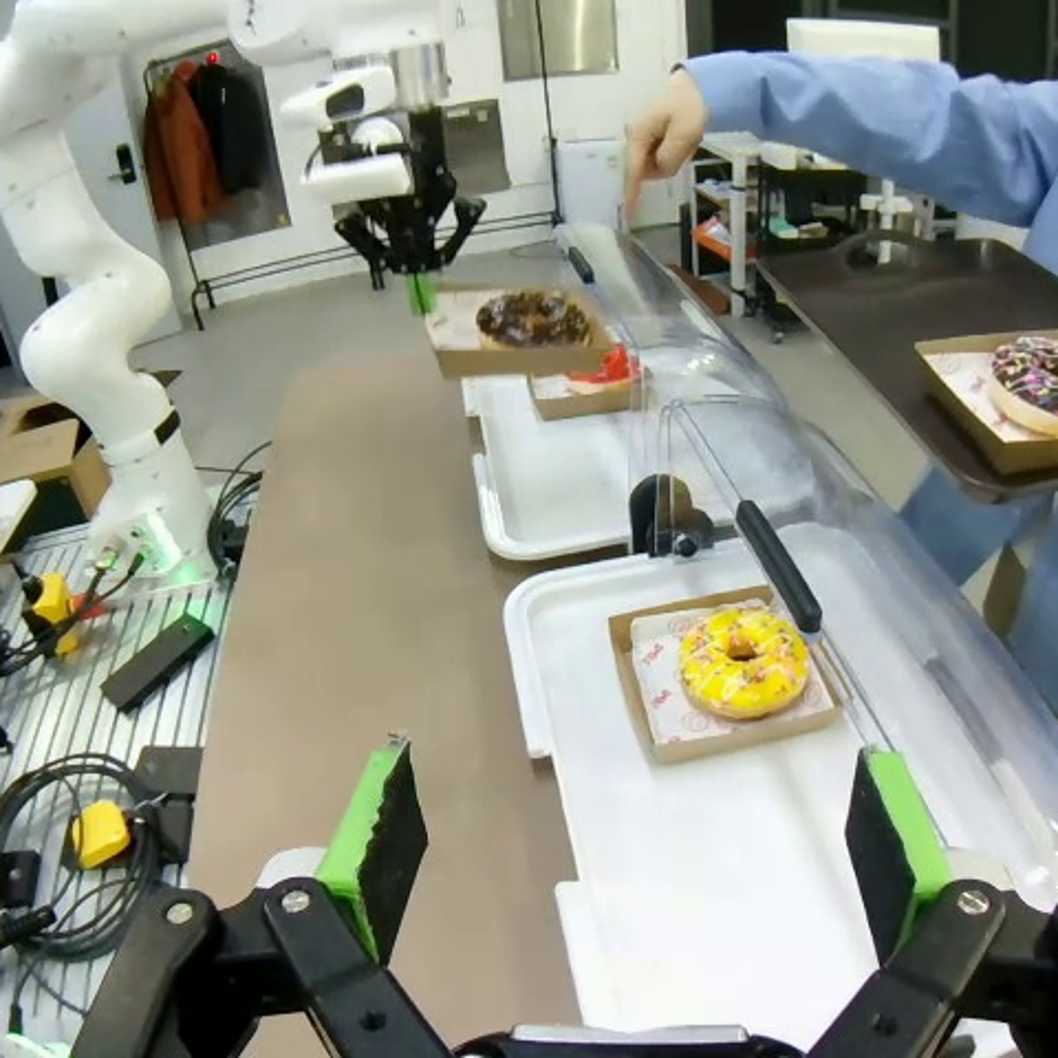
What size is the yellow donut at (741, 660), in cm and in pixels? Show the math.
Real span ≈ 8.9 cm
Opposite edges: (682, 664), (807, 664)
Span in pixels = 807 − 682 = 125 px
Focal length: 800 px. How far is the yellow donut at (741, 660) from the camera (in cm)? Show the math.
Distance from the camera = focal length × real span ÷ span in pixels = 800 × 8.9 ÷ 125 = 57.0 cm
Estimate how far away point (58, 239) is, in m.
0.703
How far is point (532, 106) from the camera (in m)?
3.599
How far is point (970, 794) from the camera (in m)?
0.476
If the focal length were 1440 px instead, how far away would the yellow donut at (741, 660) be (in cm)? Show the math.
Distance from the camera = focal length × real span ÷ span in pixels = 1440 × 8.9 ÷ 125 = 102.5 cm
